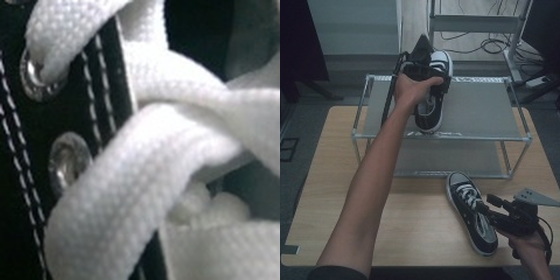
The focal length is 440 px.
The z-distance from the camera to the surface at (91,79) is 6.1 centimetres.
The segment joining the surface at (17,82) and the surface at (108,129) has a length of 1.9 centimetres.
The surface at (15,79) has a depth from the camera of 6.9 centimetres.
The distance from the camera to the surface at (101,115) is 6.1 centimetres.
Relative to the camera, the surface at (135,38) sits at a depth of 6.5 centimetres.
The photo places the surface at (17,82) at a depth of 6.9 centimetres.
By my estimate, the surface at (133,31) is 6.5 centimetres from the camera.
